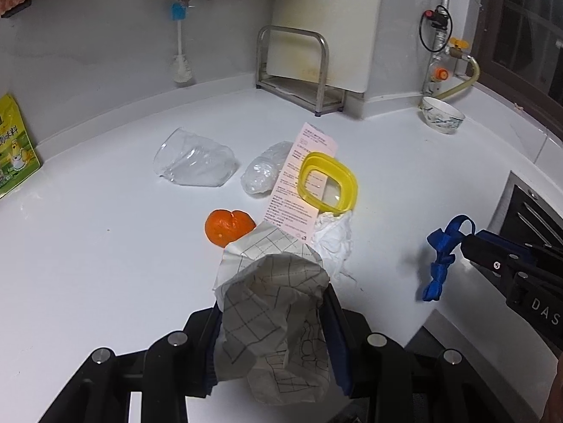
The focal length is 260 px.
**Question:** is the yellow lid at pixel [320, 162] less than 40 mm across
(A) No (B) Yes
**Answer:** (A) No

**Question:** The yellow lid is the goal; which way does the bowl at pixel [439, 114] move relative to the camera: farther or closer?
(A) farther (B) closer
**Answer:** (B) closer

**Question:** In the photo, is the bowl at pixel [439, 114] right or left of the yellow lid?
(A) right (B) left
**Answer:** (A) right

